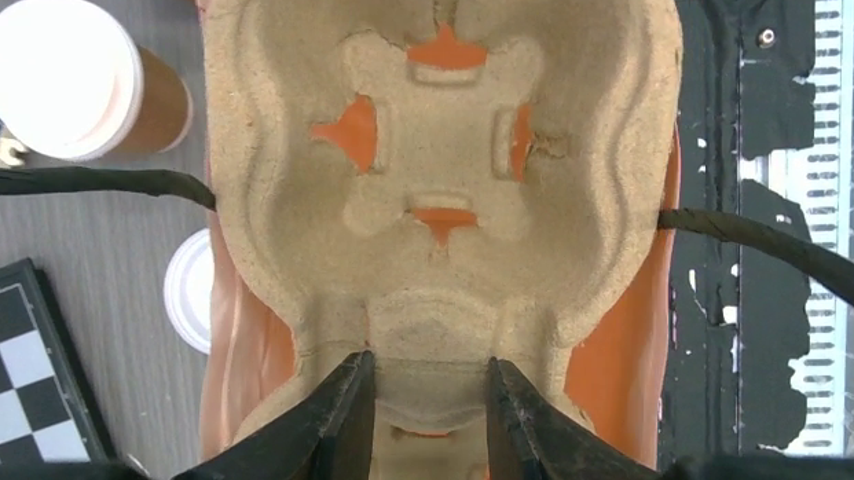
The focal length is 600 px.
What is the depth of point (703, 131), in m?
0.383
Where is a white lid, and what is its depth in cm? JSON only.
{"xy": [58, 50], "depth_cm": 32.4}
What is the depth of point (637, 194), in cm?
13.5
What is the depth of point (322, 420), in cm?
9.8
